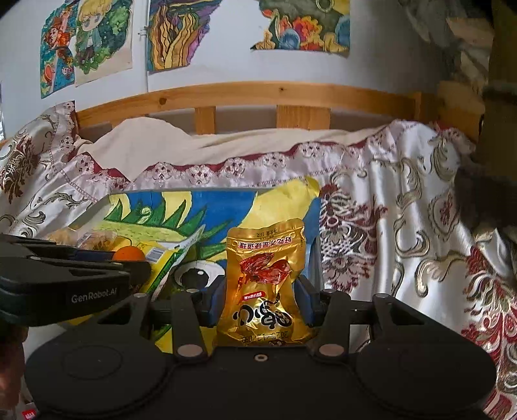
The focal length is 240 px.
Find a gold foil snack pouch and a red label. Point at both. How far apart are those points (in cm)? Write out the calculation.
Gold foil snack pouch: pixel (266, 258), depth ≈ 14.9 cm
Red label: pixel (259, 293), depth ≈ 13.3 cm
Gap in the image plane ≈ 1.8 cm
Depth gap = 14.9 − 13.3 = 1.6 cm
Total distance = √(gap in the image plane² + depth gap²) = √(1.8² + 1.6²) = 2.4 cm
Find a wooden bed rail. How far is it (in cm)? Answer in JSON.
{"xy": [304, 105], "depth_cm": 47.8}
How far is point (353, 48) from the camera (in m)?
0.440
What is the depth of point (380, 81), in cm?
47.0
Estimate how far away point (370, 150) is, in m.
0.381
